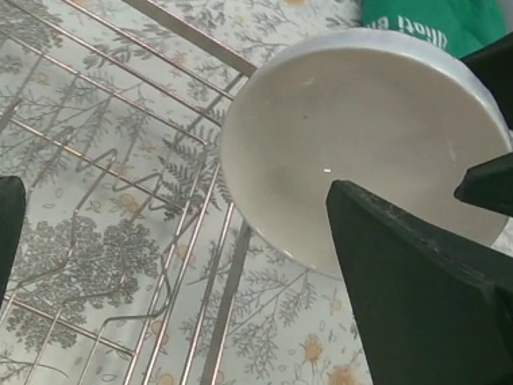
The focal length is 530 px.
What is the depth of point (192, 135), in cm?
45.7
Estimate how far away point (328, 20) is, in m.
0.613
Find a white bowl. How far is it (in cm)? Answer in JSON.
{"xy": [374, 108], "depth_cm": 21.9}
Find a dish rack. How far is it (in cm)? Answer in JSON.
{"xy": [33, 118], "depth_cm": 40.3}
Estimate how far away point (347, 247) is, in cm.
13.4
